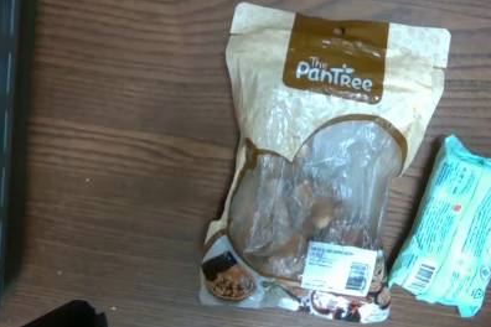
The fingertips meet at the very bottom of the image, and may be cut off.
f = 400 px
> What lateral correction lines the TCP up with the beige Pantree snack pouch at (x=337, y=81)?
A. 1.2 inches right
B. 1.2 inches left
A
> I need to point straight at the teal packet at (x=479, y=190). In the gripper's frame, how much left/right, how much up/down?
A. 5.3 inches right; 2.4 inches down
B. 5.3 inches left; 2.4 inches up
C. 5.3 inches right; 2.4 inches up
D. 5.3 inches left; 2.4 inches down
A
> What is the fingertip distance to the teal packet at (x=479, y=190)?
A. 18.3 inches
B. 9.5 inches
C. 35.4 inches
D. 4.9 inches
B
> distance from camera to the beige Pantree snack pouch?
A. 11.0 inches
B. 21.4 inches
A
